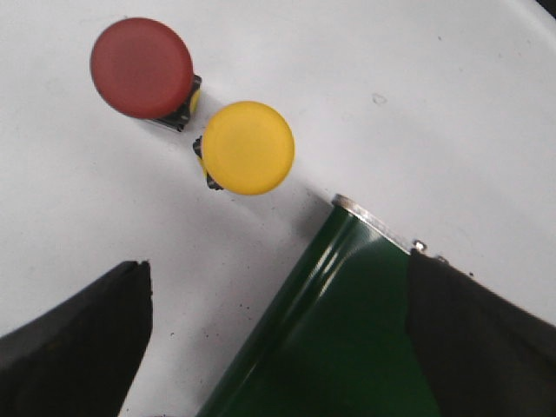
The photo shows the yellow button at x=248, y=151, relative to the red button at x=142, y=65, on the right.
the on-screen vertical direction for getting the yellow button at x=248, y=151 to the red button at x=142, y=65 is up
